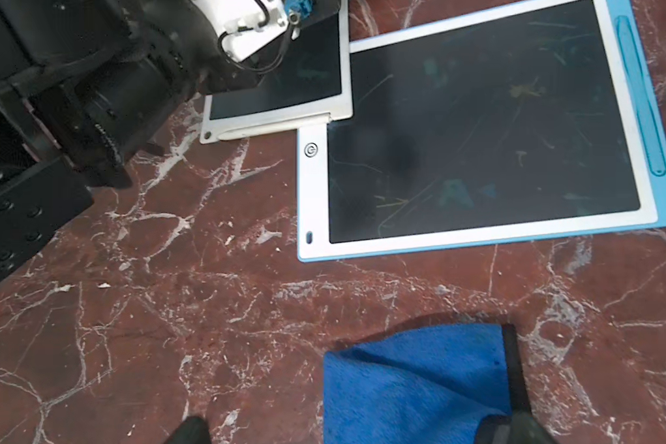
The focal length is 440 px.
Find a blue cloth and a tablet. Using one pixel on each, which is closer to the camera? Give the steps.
Blue cloth: pixel (411, 390), depth ≈ 29.8 cm
Tablet: pixel (503, 139), depth ≈ 35.2 cm
Depths: 29.8 < 35.2
Closer to the camera: blue cloth
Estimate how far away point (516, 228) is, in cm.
33.0
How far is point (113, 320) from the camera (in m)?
0.42
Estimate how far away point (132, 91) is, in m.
0.24
